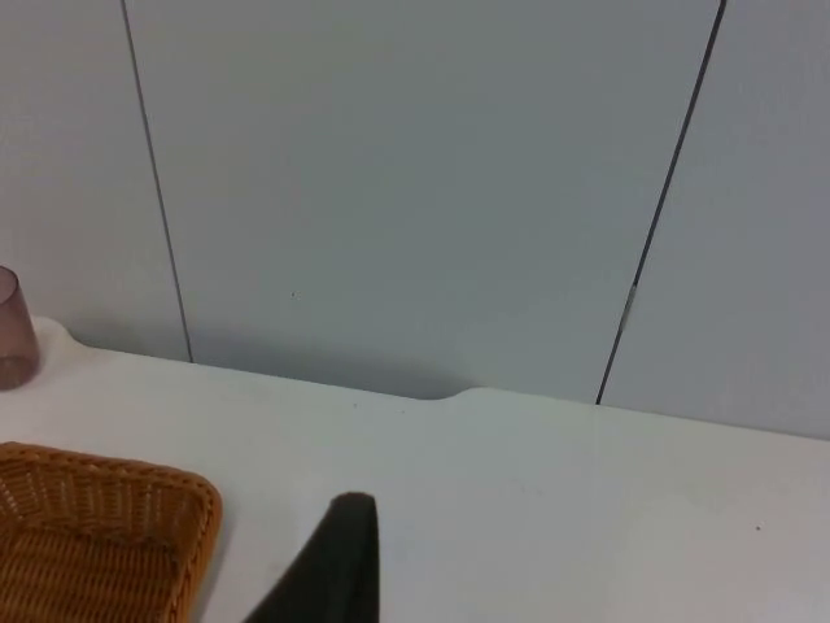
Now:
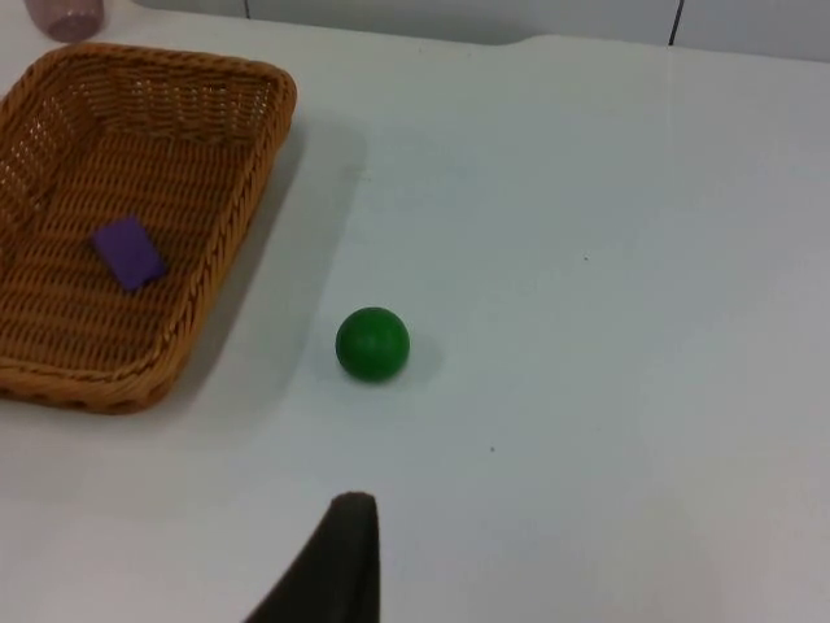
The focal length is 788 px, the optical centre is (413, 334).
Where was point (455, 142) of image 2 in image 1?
[386, 527]
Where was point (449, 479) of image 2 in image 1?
out of view
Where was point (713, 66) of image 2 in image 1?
[638, 427]
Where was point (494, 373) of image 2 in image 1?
out of view
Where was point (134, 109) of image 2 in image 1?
[56, 506]
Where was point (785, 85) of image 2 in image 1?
[707, 453]
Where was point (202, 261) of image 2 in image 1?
out of view
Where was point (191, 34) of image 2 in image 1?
[128, 380]
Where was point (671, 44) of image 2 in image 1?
[597, 403]
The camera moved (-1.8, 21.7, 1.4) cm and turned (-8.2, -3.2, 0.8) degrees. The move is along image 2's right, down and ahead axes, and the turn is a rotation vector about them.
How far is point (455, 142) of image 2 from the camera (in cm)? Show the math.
Same point in image 1: (386, 527)
Lens distortion: small
With the camera's turn undone = (386, 527) rotated by (8.2, 3.2, -0.8) degrees = (432, 411)
Shift in y = 411 − 142 = 269 px
Pixels from centre = 411 − 334 = 77 px
Depth = (focal length × move down − pixels from centre × move ahead) / shift = (788 × 21.7 − 77 × 1.4) / 269 = (17099.6 − 107.8) / 269 = 16991.8 / 269 = 63.2 cm
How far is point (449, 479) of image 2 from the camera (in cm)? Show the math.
Same point in image 1: out of view, so can't triangulate
Depth ≈ 43.2 cm
